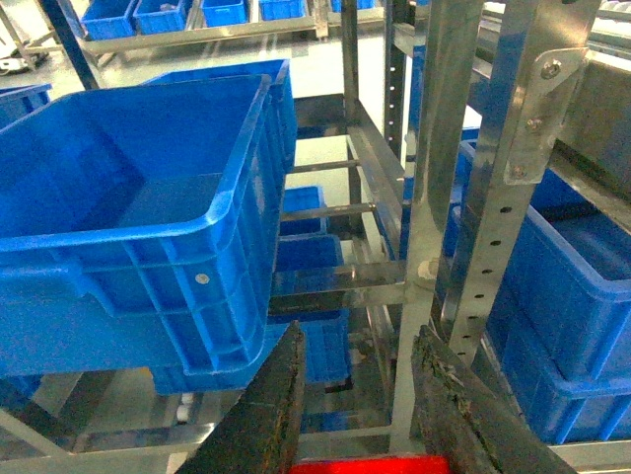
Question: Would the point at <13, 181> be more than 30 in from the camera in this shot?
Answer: No

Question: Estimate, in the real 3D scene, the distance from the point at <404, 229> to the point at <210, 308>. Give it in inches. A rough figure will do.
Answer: 10 in

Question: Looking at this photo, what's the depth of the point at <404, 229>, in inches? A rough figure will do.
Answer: 18 in

